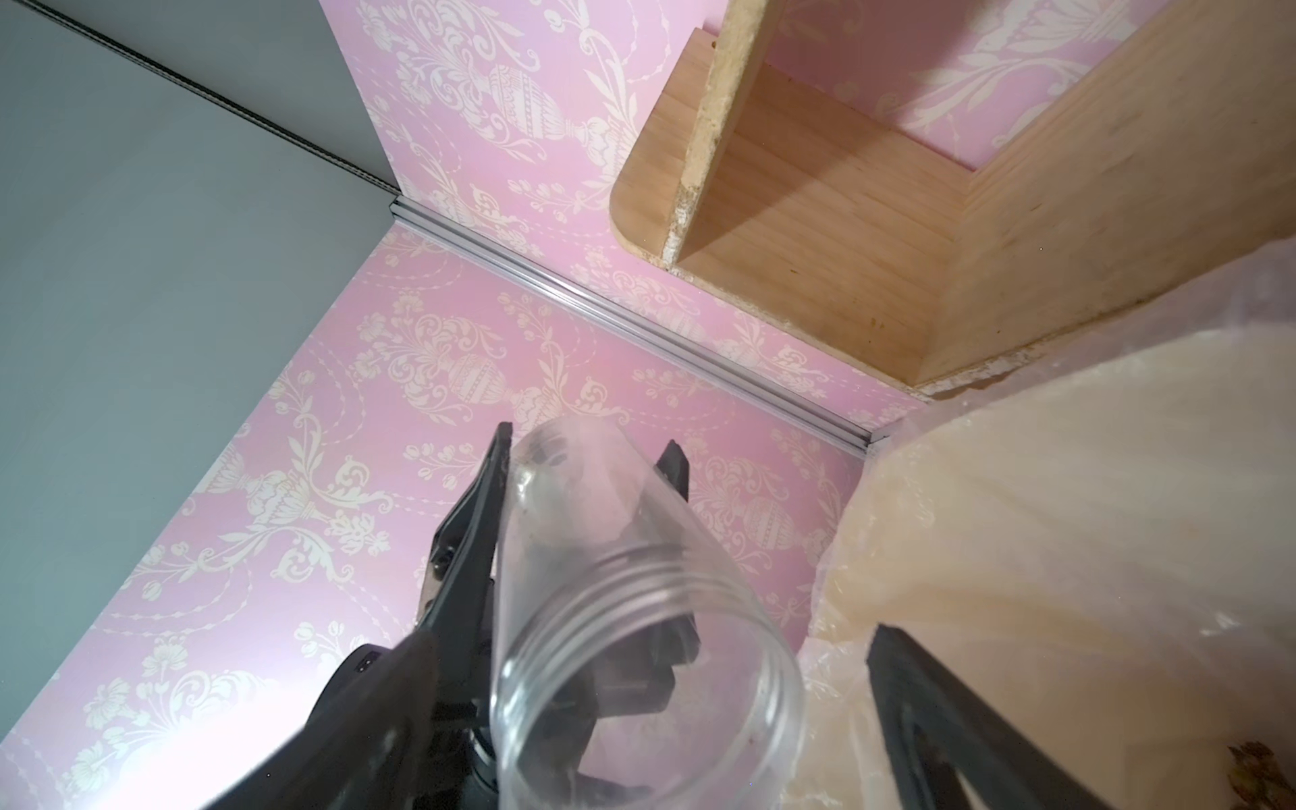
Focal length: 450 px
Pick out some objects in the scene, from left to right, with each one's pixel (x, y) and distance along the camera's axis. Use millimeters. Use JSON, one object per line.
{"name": "translucent plastic bag", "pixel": [1097, 539], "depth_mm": 219}
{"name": "wooden shelf", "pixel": [1173, 160], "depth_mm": 214}

